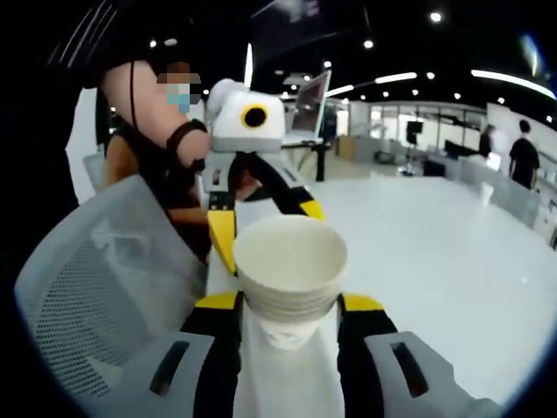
Compared with pixel x=417, y=150, is pixel x=149, y=225 farther from the camera?
No
Give me the depth of pixel x=265, y=369. (in millimetres)
Around 124mm
Which sits closer to the camera, pixel x=285, y=368 or pixel x=379, y=128, in this frame?
Pixel x=285, y=368
Give me the depth of pixel x=419, y=185. (in millimetres)
Around 672mm
Please report the distance between the lens and pixel x=378, y=167. (in millimetres)
Around 4443mm
I'd like to know the distance between pixel x=285, y=368 and pixel x=149, y=225. (in millimetres)
Around 251mm
